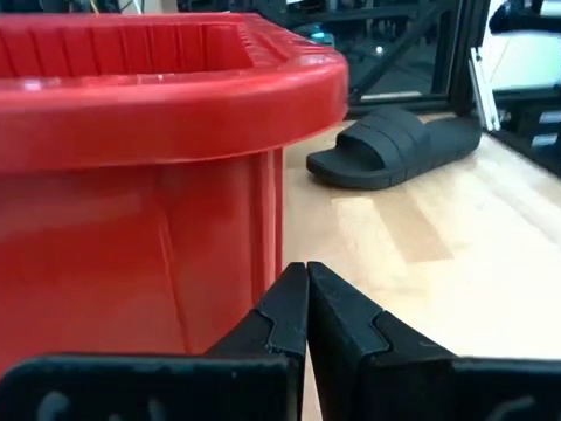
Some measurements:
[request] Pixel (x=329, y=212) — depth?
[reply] roughly 43.5 centimetres
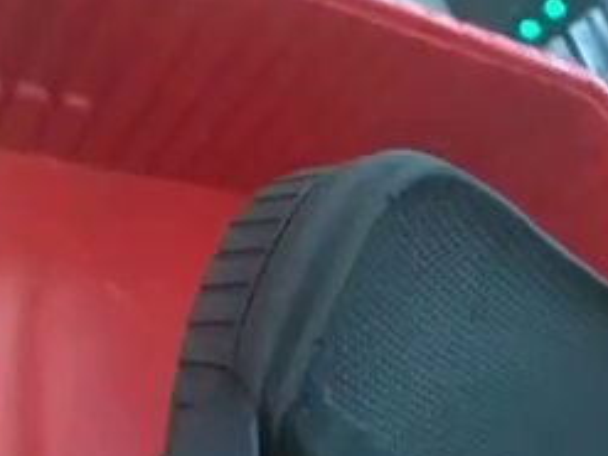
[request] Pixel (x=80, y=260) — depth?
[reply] roughly 54.4 centimetres
